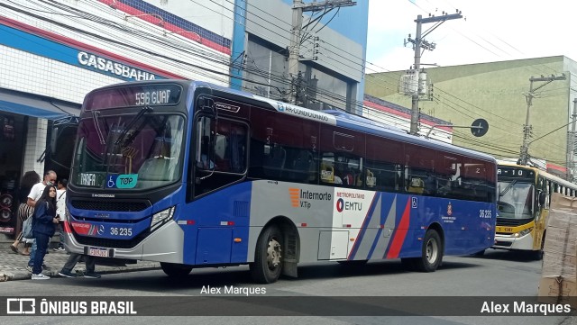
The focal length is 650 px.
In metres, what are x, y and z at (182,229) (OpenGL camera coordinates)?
(-1.60, -1.01, -9.81)

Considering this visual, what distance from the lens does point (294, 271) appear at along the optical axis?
12078 millimetres

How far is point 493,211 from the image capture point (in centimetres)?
1958

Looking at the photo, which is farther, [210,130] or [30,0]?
[30,0]

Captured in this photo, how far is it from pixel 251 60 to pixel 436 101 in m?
36.6

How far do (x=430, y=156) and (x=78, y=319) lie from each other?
10.8 m

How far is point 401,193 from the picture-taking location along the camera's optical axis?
1531 centimetres

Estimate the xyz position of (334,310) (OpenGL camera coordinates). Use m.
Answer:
(0.65, -2.12, -9.33)

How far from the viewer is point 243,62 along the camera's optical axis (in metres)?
22.8

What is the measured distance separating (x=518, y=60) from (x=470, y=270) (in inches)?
1645

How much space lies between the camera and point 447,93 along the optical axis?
57688mm

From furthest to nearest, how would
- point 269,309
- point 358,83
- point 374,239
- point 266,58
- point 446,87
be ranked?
point 446,87 > point 358,83 > point 266,58 > point 374,239 > point 269,309

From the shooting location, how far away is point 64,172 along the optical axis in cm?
1684

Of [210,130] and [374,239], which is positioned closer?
[210,130]

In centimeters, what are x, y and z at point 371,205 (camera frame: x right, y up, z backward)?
(184, -95, -1430)

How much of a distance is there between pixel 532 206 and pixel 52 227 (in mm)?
16591

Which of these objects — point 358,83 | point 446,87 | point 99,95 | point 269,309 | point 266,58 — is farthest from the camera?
point 446,87

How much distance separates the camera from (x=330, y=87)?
96.5ft

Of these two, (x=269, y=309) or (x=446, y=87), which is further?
(x=446, y=87)

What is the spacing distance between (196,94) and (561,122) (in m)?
48.4

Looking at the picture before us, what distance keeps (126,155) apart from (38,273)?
10.0 ft

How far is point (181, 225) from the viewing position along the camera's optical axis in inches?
386

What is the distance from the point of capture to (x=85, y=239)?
33.9 feet
